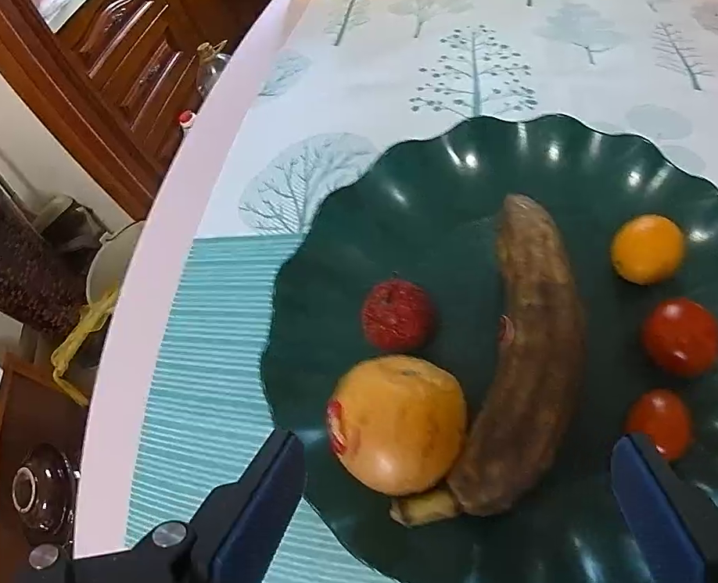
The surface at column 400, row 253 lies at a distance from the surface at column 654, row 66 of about 23.8 cm.
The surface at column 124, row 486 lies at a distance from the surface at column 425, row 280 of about 20.9 cm.
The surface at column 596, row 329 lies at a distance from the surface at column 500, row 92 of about 17.9 cm.
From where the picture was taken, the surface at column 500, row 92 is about 29.2 cm away.
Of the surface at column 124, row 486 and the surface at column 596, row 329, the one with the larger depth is the surface at column 124, row 486.
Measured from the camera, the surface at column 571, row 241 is 22.1 cm away.
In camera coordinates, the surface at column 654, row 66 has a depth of 27.3 cm.
